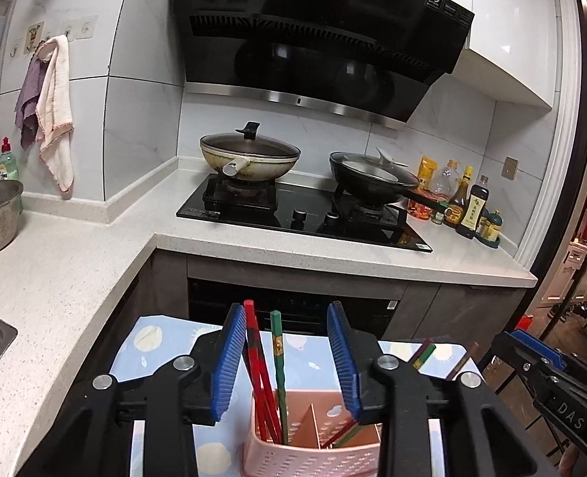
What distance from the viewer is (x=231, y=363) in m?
0.093

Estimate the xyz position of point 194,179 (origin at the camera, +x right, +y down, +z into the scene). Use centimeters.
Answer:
(-37.1, -22.3, 99.8)

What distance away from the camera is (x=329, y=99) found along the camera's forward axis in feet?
3.154

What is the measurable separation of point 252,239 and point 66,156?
516 mm

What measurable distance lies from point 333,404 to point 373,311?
55.4 centimetres

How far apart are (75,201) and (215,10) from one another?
0.649 metres

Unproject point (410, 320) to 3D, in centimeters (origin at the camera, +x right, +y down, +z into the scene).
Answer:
(36.9, 25.8, 80.9)

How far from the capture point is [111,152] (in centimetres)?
55.5

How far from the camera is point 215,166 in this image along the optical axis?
0.784m

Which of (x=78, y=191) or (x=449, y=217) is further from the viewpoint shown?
(x=449, y=217)

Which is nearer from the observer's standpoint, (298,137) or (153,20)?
(153,20)

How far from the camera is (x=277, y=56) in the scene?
81.6 cm

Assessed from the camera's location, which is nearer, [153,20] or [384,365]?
[384,365]

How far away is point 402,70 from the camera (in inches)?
31.46

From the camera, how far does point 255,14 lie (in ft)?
1.991

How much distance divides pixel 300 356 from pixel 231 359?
1.212 ft

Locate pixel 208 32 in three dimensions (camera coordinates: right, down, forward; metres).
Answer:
(-0.275, -0.677, 0.714)

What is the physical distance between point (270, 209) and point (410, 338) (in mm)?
629

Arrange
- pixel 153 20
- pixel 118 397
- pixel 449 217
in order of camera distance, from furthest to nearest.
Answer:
pixel 449 217
pixel 153 20
pixel 118 397

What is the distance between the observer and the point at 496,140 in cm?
106.6

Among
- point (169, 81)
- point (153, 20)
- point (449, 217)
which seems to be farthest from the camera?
point (449, 217)

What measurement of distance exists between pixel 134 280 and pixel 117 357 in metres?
0.201

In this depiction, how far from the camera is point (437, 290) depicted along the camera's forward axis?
760 mm
